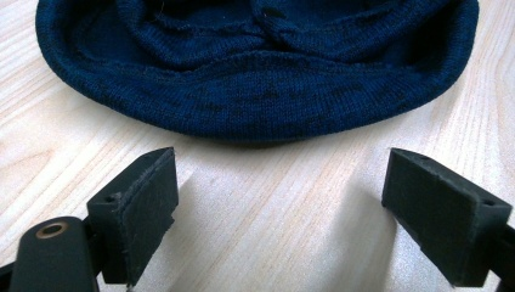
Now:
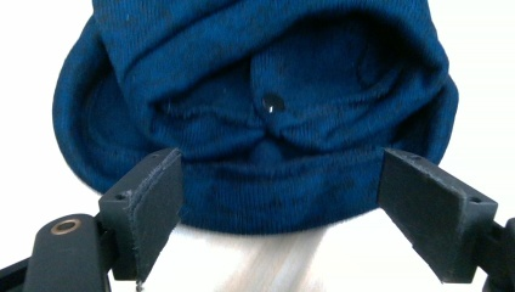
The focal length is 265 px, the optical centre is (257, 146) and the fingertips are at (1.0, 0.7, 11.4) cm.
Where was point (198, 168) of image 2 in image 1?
[187, 73]
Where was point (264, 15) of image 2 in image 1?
out of view
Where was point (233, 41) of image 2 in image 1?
out of view
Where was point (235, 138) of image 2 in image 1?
[230, 41]
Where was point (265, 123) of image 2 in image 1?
[263, 29]
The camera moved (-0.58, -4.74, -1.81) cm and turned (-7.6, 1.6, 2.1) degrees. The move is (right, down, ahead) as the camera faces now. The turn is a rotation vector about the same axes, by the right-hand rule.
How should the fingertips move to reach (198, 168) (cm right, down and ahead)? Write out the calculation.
Same point in image 1: (187, 73)
Lens distortion: small
Corrected for the turn = (187, 73) rotated by (7.6, -1.6, -2.1) degrees = (172, 36)
Parallax in y = 36 - 168 = -132 px
Pixels from centre = 36 - 146 = -110 px
Depth = (focal length · move down - pixels from centre · move ahead) / parallax = (265 · (-4.74) - (-110) · (-1.81)) / (-132) = (-1256.1 - 199.1) / (-132) = -1455.2 / (-132) = 11.0 cm
Right of the camera = (x - centre x) · depth / focal length = (198 - 257) · 11.0 / 265 = -2.4 cm
Down from the camera = (y - centre y) · depth / focal length = (168 - 146) · 11.0 / 265 = 0.9 cm
From the fingertips = (right, down, depth) - fingertips = (-2.4, 0.9, 11.0) - (1.0, 0.7, 11.4) = (-3.4, 0.2, -0.4) cm
Is that point where the fingertips would close? maybe
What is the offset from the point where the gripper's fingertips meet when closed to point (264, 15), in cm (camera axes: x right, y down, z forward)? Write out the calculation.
Same point in image 1: out of view, so can't triangulate
Depth by eye ≈ 12.3 cm
Right of the camera = (x - centre x) · depth / focal length = (264 - 257) · 12.3 / 265 = 0.3 cm
Down from the camera = (y - centre y) · depth / focal length = (15 - 146) · 12.3 / 265 = -6.1 cm
From the fingertips = (right, down, depth) - fingertips = (0.3, -6.1, 12.3) - (1.0, 0.7, 11.4) = (-0.7, -6.8, 0.9) cm
Is that point where the fingertips would close? no
